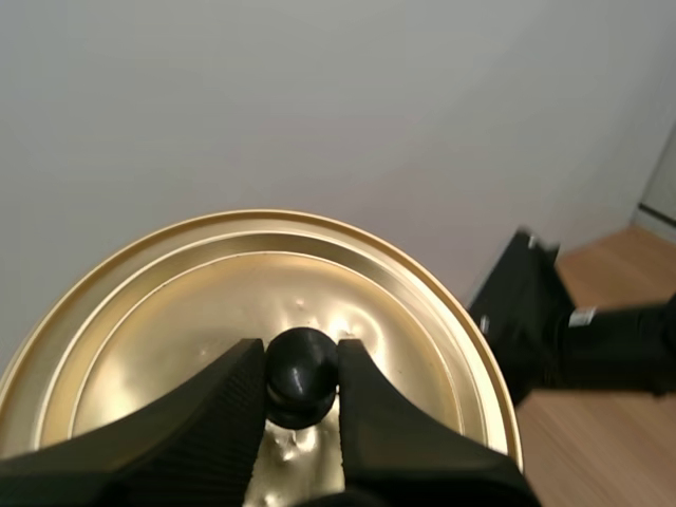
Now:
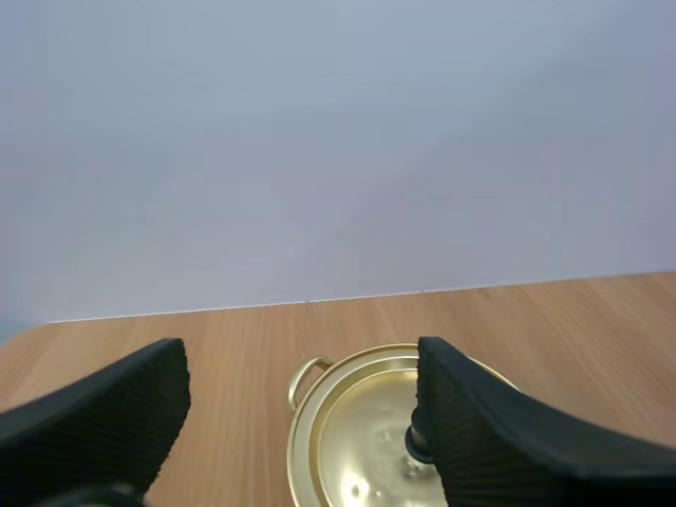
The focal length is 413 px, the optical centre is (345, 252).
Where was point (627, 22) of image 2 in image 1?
[431, 128]
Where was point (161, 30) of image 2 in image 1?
[13, 237]
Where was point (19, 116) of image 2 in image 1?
out of view
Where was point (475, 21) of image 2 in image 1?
[313, 155]
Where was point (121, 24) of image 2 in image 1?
out of view
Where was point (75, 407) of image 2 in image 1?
on the gripper
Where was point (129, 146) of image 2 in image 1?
[5, 331]
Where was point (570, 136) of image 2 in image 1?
[409, 208]
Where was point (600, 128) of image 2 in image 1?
[429, 196]
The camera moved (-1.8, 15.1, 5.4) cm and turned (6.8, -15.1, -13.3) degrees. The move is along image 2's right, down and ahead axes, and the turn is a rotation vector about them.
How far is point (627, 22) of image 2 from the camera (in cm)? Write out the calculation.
Same point in image 1: (431, 128)
Lens distortion: small
With the camera's turn undone = (431, 128) rotated by (-6.8, 15.1, 13.3) degrees = (573, 208)
Shift in y = 208 - 22 = 186 px
Pixels from centre = 208 - 252 = -44 px
Depth = (focal length * move down - pixels from centre * move ahead) / shift = (413 * 15.1 - (-44) * 5.4) / 186 = (6236.3 - (-237.6)) / 186 = 6473.9 / 186 = 34.8 cm
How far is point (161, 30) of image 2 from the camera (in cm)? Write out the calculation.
Same point in image 1: (13, 237)
Lens distortion: small
With the camera's turn undone = (13, 237) rotated by (-6.8, 15.1, 13.3) degrees = (169, 231)
Shift in y = 231 - 30 = 201 px
Pixels from centre = 231 - 252 = -21 px
Depth = (focal length * move down - pixels from centre * move ahead) / shift = (413 * 15.1 - (-21) * 5.4) / 201 = (6236.3 - (-113.4)) / 201 = 6349.7 / 201 = 31.6 cm
